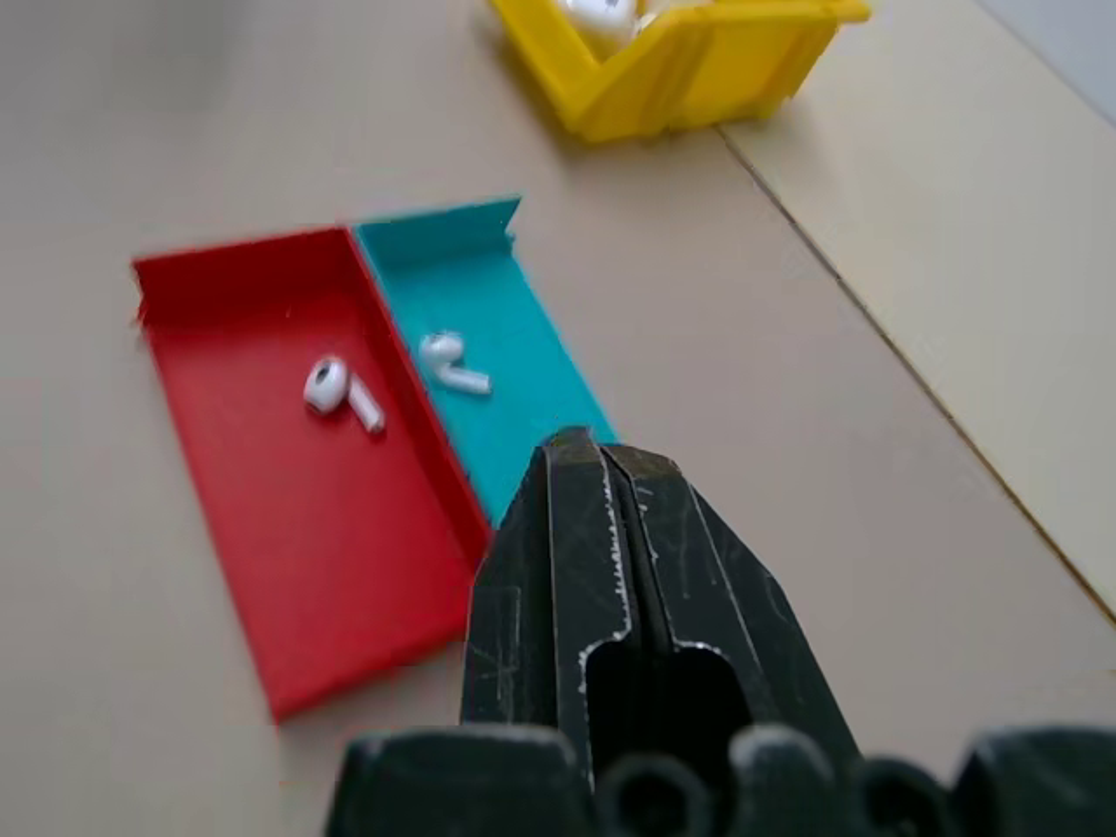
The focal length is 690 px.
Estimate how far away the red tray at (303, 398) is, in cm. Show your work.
Actual span: about 14.6 cm
Opposite edges: (251, 243), (395, 666)
Span in pixels = sqrt((395 - 251)^2 + (666 - 243)^2) = 447 px
Distance = focal length * actual span / span in pixels = 690 * 14.6 / 447 = 22.5 cm
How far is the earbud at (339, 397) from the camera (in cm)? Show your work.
Actual span: about 3.0 cm
Opposite edges: (312, 370), (374, 431)
Span in pixels = sqrt((374 - 312)^2 + (431 - 370)^2) = 87 px
Distance = focal length * actual span / span in pixels = 690 * 3.0 / 87 = 23.8 cm
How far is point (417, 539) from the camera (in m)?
0.23
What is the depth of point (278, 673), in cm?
19.6
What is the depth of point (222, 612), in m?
0.20
